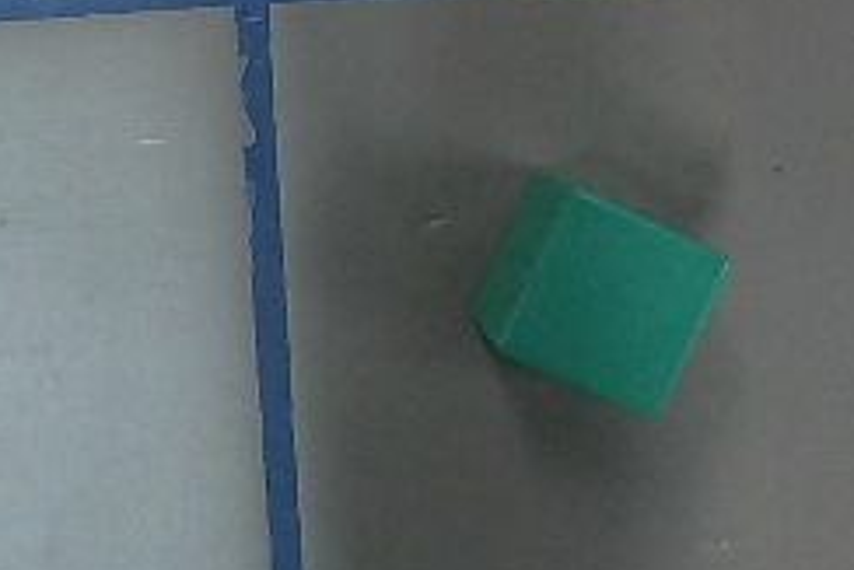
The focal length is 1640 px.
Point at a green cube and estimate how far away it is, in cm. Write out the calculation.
Position in the image: (600, 298)
Opposite edges: (501, 252), (694, 342)
Apparent size = sqrt((694 - 501)^2 + (342 - 252)^2) = 213 px
Real size ≈ 5.9 cm
Depth = focal length * real size / apparent size = 1640 * 5.9 / 213 = 45.4 cm
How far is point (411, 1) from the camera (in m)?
0.473
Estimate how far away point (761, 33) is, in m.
0.474
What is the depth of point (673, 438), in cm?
49.5
